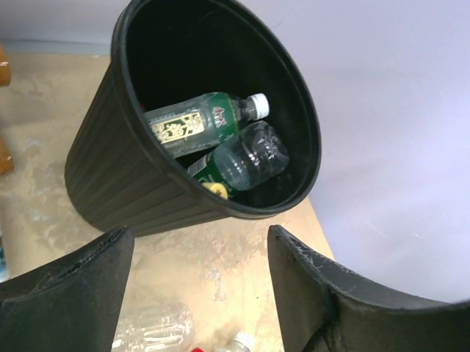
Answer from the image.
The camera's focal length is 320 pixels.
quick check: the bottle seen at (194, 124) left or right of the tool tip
Left
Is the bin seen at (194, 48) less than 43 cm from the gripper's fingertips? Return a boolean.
True
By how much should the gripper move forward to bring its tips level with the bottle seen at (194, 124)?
0.202 m
